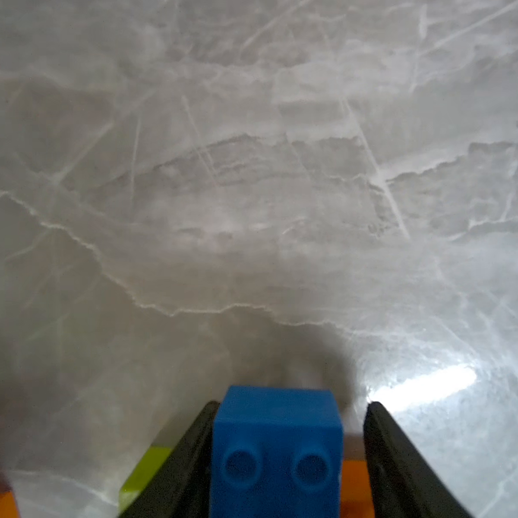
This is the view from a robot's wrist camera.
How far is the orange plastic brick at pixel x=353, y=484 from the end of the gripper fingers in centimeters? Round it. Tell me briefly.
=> My estimate: 3 centimeters.
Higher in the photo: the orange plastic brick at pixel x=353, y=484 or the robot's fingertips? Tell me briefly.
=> In the photo, the robot's fingertips appear higher than the orange plastic brick at pixel x=353, y=484.
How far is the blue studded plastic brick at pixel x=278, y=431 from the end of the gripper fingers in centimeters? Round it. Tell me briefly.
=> My estimate: 3 centimeters.
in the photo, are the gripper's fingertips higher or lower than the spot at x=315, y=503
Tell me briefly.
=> The gripper's fingertips are higher in the photo.
